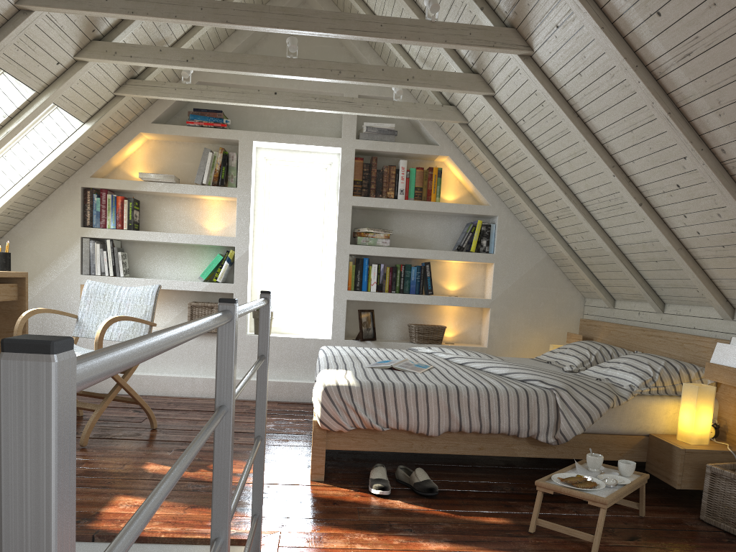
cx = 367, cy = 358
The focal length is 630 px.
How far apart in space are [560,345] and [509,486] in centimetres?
178

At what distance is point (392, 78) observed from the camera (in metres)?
3.22

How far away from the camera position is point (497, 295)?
4543 mm

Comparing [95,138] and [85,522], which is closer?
[85,522]

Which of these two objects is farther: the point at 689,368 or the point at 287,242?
the point at 287,242

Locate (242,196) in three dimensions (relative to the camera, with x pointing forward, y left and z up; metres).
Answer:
(4.33, 0.86, 1.11)

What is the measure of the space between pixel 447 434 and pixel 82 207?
3061mm

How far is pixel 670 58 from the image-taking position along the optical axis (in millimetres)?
2041

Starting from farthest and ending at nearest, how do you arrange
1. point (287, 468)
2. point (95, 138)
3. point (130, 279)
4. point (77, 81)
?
point (130, 279), point (95, 138), point (77, 81), point (287, 468)

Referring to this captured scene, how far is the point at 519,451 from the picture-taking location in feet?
9.22

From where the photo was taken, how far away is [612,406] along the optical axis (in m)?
2.68

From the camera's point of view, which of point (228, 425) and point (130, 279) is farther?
point (130, 279)

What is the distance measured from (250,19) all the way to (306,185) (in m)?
2.13

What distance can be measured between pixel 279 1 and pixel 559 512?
12.1ft

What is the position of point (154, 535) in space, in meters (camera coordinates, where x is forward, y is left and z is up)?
(2.08, 0.70, -0.58)

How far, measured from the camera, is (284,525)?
2.23 meters

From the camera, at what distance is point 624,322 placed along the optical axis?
3980 millimetres

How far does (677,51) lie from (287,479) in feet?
6.98

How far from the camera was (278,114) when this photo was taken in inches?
176

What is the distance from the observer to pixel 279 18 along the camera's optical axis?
8.46 ft

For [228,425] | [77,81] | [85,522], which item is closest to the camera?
[228,425]

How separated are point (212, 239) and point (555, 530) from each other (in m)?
3.08

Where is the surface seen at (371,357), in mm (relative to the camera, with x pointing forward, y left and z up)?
(3443, -22, 3)
